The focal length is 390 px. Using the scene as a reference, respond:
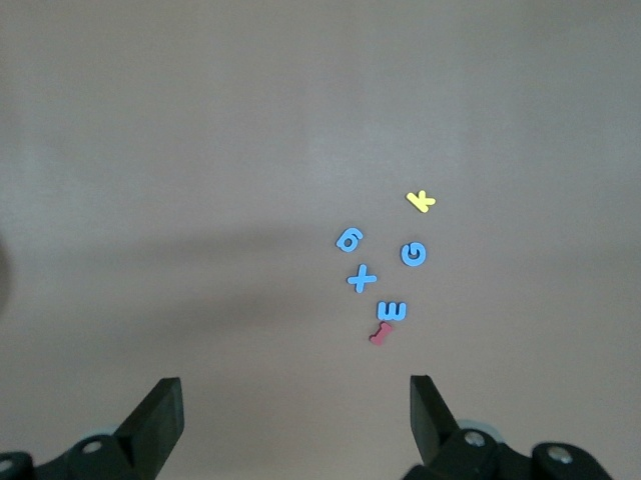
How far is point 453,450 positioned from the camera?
3.95 inches

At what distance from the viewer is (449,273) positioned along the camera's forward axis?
0.52 m

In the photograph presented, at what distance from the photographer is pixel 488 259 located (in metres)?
0.52

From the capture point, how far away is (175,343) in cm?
51.5

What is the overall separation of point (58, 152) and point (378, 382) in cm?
51.2

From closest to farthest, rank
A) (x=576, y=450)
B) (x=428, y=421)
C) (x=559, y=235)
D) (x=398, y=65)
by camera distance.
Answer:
1. (x=576, y=450)
2. (x=428, y=421)
3. (x=398, y=65)
4. (x=559, y=235)

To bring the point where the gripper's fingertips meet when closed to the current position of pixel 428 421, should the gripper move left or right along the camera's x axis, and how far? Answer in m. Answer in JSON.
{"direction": "right", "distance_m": 0.044}

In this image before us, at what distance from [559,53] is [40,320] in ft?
2.48

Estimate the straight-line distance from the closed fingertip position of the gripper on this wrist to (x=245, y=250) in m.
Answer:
0.35

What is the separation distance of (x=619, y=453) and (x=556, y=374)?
0.16 meters

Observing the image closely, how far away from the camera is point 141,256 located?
50.0 cm

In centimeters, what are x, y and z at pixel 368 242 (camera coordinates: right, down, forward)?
(5.9, 0.1, 50.9)

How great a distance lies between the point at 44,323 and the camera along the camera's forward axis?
0.51 meters

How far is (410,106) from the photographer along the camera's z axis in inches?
19.32

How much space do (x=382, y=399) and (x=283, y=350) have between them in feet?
0.50

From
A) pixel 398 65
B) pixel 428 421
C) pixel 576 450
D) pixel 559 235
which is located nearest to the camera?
pixel 576 450

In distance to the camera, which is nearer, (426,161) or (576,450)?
(576,450)

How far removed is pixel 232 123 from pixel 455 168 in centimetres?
29.0

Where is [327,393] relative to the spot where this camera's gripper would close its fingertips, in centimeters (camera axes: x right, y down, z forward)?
(1.7, 14.9, 36.6)

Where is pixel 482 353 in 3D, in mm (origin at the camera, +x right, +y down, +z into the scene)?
(220, 155, 531)

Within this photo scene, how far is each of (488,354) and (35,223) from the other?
623 millimetres

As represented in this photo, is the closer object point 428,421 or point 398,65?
point 428,421

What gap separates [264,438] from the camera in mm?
534

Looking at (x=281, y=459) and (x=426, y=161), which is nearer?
(x=426, y=161)

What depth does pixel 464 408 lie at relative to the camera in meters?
0.54

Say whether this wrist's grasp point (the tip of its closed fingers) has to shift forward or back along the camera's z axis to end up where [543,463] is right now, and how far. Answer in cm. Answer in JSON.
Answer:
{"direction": "back", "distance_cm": 7.1}

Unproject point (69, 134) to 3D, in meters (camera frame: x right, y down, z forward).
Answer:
(-0.316, -0.134, 0.480)
